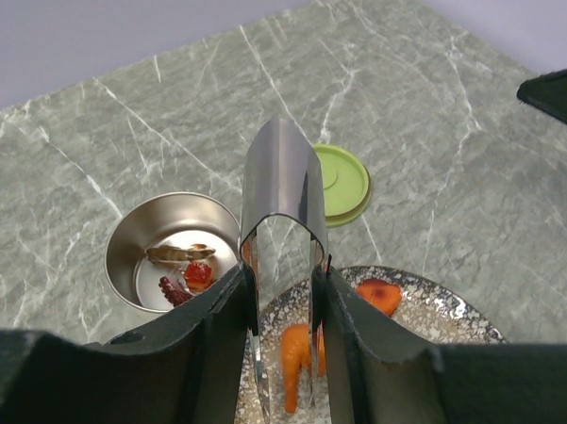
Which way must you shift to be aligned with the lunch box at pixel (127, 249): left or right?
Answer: left
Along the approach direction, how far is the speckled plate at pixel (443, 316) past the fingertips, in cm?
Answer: 7.8 centimeters
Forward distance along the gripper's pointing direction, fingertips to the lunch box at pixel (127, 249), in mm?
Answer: 114 millimeters
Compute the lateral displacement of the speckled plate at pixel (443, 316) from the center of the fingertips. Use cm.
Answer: 14.0 centimeters right
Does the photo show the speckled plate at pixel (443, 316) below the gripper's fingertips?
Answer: yes
